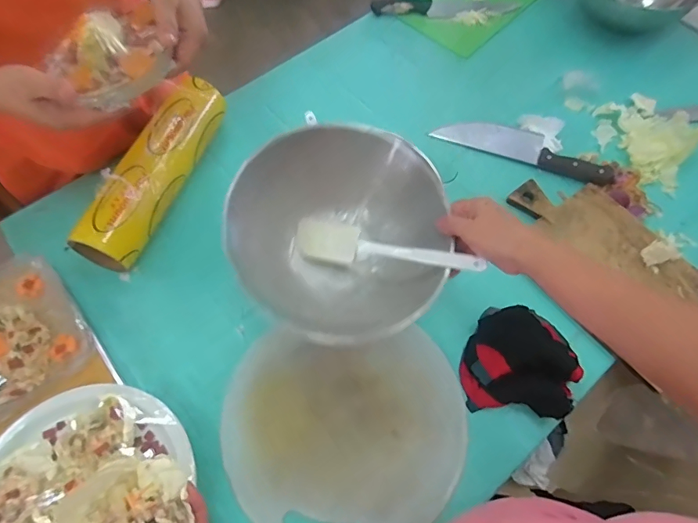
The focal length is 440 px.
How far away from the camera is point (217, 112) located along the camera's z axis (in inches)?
28.99

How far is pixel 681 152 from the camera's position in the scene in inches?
29.49

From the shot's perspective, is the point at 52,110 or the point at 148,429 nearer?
the point at 52,110

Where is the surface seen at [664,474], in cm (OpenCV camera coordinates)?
(50.8, 34.3, 70.9)

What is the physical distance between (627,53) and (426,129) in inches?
18.19

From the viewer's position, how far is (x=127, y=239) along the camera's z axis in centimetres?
60.8

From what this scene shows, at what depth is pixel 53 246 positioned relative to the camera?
0.671 meters

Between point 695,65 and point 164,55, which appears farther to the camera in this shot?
point 695,65

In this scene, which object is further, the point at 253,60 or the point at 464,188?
the point at 253,60

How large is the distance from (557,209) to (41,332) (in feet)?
2.489

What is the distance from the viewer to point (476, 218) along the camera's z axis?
447 mm

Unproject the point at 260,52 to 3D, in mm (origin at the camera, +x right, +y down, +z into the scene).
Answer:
(-443, -1040, 2195)

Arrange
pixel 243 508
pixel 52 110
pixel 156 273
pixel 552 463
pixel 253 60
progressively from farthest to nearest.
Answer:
1. pixel 253 60
2. pixel 552 463
3. pixel 156 273
4. pixel 243 508
5. pixel 52 110

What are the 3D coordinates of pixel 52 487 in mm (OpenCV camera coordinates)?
(-320, 244, 475)

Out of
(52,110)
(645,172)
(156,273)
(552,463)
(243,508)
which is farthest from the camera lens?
(552,463)

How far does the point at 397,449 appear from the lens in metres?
0.549

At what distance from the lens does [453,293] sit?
0.636 m

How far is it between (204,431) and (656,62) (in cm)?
104.9

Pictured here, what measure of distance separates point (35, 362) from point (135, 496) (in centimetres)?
35.8

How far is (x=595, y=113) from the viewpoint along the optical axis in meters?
0.792

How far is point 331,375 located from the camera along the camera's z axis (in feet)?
1.855

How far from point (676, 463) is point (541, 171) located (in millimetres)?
517

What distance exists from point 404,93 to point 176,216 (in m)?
0.462
